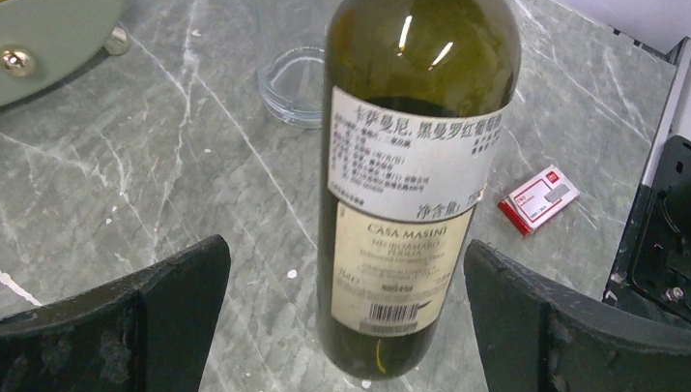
the depth at point (410, 75)?
=> ~13.0 cm.
From the viewpoint of this shot, is point (665, 285) under 20 cm away?
=> No.
What's the z-distance of point (232, 205) from the camera?
=> ~34.0 cm.
Work out how far point (201, 38) is from the camera's viewpoint.
=> ~42.0 cm.
Length of the straight line joining point (126, 301) and point (161, 265)?
=> ~2.6 cm.
point (473, 151) vs point (161, 265), which is further away
=> Point (473, 151).
How far from point (665, 285) is point (201, 38)?
=> ~48.4 cm.
